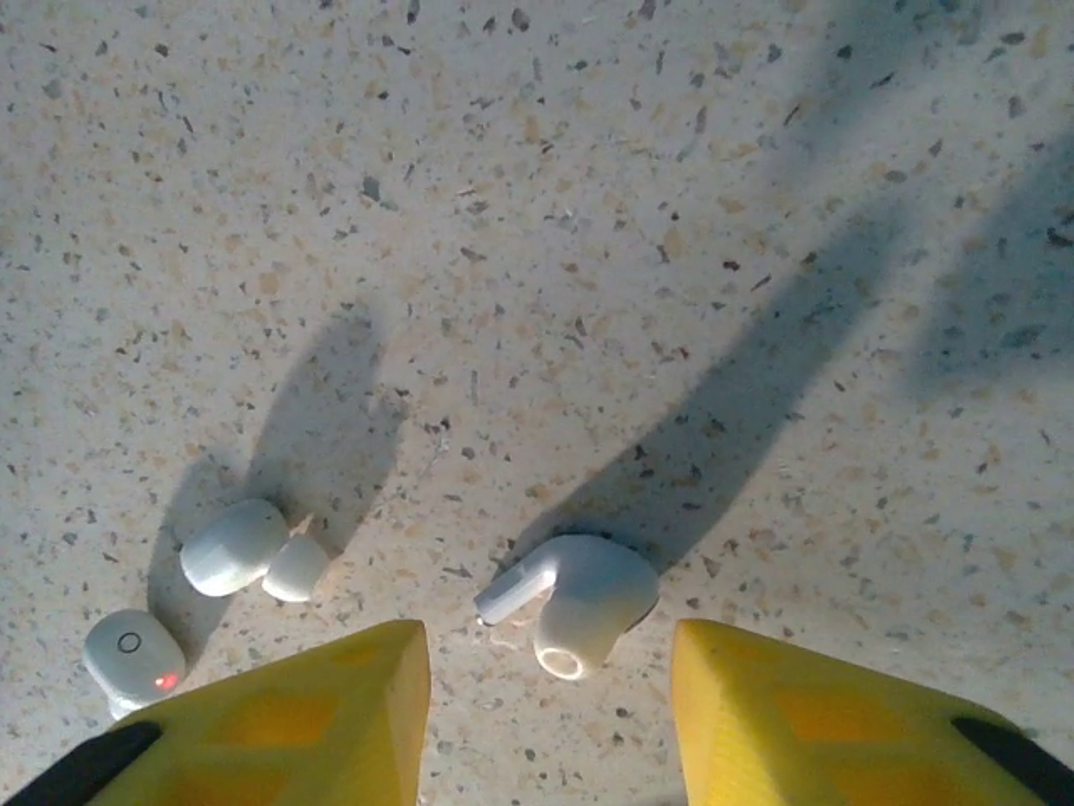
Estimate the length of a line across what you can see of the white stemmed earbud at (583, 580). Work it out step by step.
Physical span ≈ 1.9 cm
Endpoints: (535, 634), (617, 544)
Span in the image = sqrt((617 - 535)^2 + (634 - 544)^2) = 122 px
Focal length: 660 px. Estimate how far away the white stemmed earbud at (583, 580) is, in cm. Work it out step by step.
Distance = focal length * physical span / span in the image = 660 * 1.9 / 122 = 10.3 cm
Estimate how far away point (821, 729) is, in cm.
7.1
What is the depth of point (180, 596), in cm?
14.2
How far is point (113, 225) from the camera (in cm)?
12.7
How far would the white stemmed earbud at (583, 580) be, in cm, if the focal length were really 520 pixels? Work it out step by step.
Distance = focal length * physical span / span in the image = 520 * 1.9 / 122 = 8.1 cm
